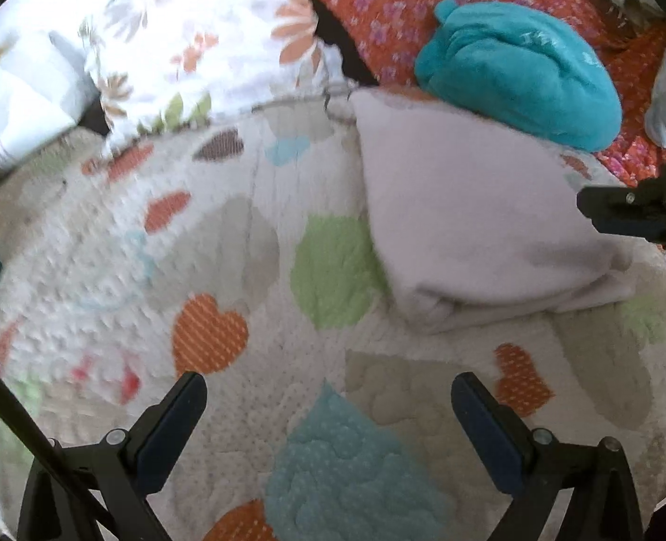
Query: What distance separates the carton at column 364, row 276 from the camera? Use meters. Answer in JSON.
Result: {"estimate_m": null}
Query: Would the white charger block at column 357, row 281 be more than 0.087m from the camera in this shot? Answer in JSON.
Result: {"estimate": null}
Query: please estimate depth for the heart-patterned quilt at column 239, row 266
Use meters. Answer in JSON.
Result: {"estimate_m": 0.192}
